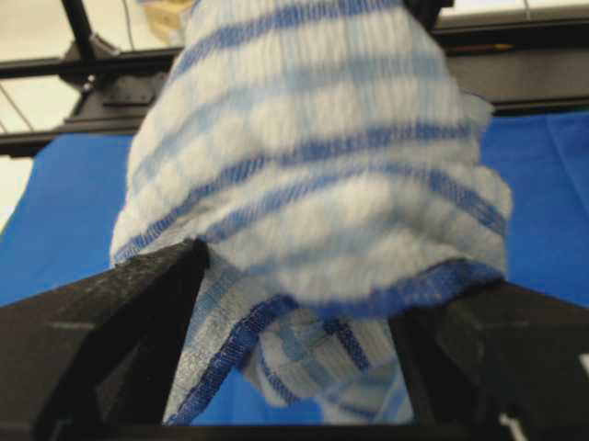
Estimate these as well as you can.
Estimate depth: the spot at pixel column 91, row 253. 20 inches
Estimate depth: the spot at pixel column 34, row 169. 23 inches
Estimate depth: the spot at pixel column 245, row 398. 15 inches
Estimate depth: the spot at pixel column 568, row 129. 22 inches
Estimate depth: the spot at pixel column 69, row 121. 26 inches
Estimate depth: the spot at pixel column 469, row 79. 25 inches
